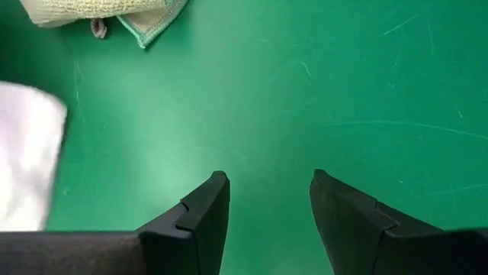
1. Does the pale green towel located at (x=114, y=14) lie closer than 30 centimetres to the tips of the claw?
Yes.
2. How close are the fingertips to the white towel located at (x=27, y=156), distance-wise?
Roughly 15.6 centimetres.
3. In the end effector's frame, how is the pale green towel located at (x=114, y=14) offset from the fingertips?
Left by 9.9 centimetres, then up by 7.9 centimetres, then forward by 8.7 centimetres.
